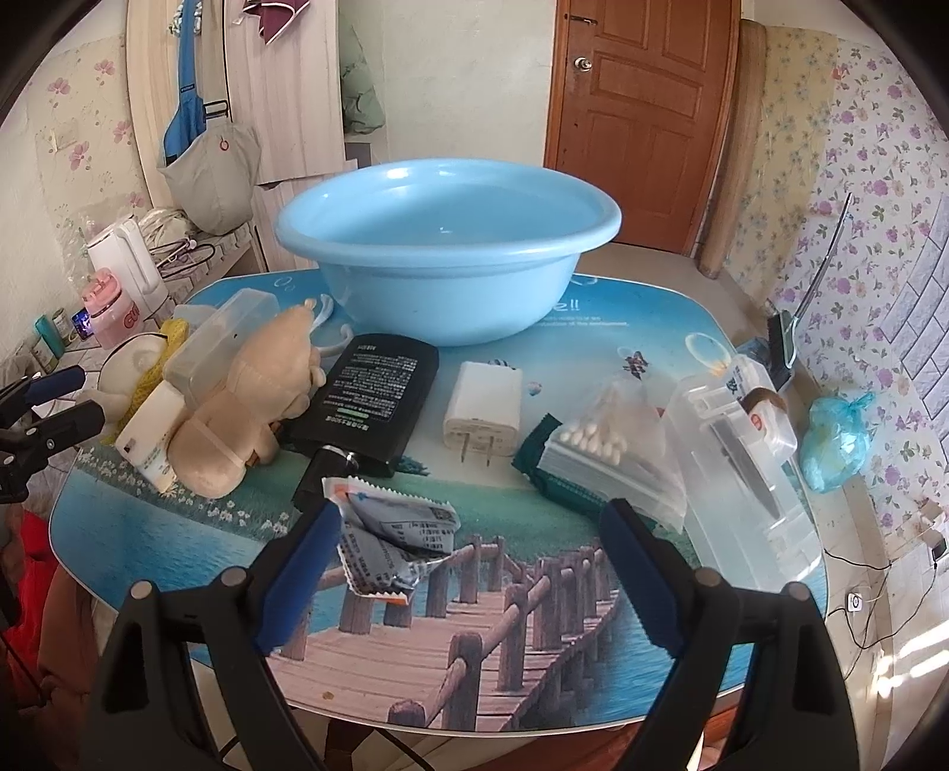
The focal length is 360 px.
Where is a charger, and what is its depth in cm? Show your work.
Pixel: (484, 407)
Edge pixels: (477, 453), (489, 364)
Size in pixels = sqrt((489 - 477)^2 + (453 - 364)^2) = 90 px
Real size ≈ 5.0 cm
Distance = focal length * real size / size in pixels = 360 * 5.0 / 90 = 20.0 cm
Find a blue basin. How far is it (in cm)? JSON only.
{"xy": [448, 249], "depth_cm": 15.3}
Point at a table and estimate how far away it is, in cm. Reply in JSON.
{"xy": [594, 682], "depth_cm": 11.3}
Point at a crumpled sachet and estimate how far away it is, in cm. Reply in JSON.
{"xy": [395, 534], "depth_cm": 13.6}
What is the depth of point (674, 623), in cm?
5.8
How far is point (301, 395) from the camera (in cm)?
18.1
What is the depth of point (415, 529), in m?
0.137
